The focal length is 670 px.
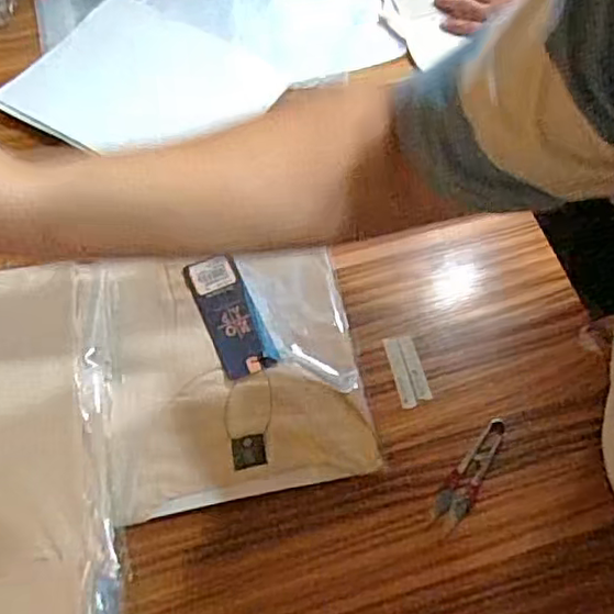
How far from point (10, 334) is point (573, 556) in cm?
45.3

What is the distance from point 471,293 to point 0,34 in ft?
2.03

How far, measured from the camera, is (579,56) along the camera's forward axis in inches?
10.76

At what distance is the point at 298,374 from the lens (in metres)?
0.56

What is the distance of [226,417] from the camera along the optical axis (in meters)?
0.54

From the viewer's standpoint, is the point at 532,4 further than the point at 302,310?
No

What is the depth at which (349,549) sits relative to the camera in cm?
52.0

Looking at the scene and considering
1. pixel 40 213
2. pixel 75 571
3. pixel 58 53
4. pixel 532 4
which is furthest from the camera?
pixel 58 53

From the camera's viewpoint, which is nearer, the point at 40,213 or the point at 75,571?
the point at 40,213

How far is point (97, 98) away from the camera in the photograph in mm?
743

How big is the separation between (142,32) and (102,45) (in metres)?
0.05

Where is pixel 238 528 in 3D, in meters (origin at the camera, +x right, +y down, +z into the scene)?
(-0.050, 0.165, 0.529)

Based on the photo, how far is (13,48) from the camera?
30.77 inches

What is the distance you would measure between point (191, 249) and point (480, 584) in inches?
12.77

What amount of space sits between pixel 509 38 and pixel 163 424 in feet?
1.22

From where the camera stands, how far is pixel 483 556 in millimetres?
516

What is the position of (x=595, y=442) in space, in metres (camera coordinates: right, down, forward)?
(0.235, 0.107, 0.548)

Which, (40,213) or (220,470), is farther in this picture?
(220,470)

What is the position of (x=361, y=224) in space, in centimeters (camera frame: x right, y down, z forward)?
(3.4, -5.2, 40.8)

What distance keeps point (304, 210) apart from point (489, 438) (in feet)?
0.89

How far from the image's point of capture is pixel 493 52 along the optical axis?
317 mm

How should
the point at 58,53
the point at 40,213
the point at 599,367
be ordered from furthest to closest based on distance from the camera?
the point at 58,53, the point at 599,367, the point at 40,213

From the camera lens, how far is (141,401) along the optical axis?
55.0cm
